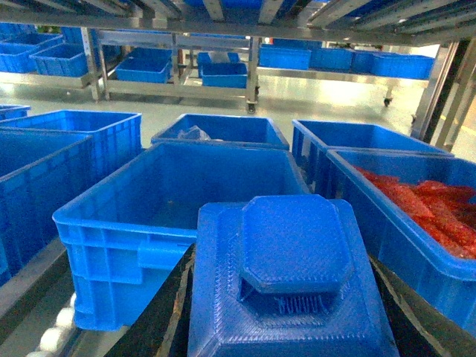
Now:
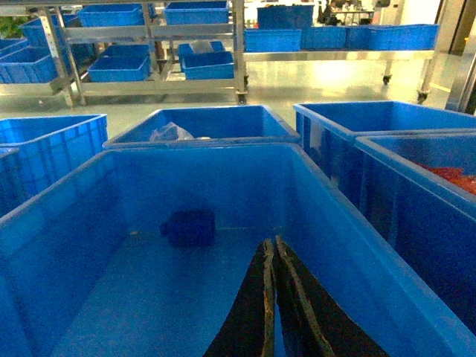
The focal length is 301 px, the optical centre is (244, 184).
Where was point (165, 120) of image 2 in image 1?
[189, 123]
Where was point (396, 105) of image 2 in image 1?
[375, 128]
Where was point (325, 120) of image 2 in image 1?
[311, 135]
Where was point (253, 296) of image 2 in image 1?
on the gripper
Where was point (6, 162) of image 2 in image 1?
[85, 144]
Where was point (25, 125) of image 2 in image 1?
[76, 116]
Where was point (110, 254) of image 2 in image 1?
[153, 213]
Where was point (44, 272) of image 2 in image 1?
[128, 210]
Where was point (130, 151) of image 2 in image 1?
[172, 144]
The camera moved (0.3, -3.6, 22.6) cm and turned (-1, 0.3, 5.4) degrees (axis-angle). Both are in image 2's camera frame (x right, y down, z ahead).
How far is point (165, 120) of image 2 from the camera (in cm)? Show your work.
In image 1: (189, 123)
Lens distortion: small
With the camera's turn undone = (189, 123) rotated by (1, -0.3, -5.4) degrees = (181, 123)
Shift in x = 181 - 165 = 16 px
Pixels from centre = 181 - 244 = -63 px
Depth = (focal length · move right - pixels from centre · move ahead) / shift = (301 · 0.3 - (-63) · 22.6) / 16 = (90.3 - (-1423.8)) / 16 = 1514.1 / 16 = 94.6 cm
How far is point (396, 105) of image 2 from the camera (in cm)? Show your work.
In image 1: (375, 128)
Lens distortion: small
With the camera's turn undone = (375, 128) rotated by (1, -0.3, -5.4) degrees = (368, 111)
Shift in x = 368 - 396 = -28 px
Pixels from centre = 368 - 244 = 124 px
Depth = (focal length · move right - pixels from centre · move ahead) / shift = (301 · 0.3 - 124 · 22.6) / (-28) = (90.3 - 2802.4) / (-28) = -2712.1 / (-28) = 96.9 cm
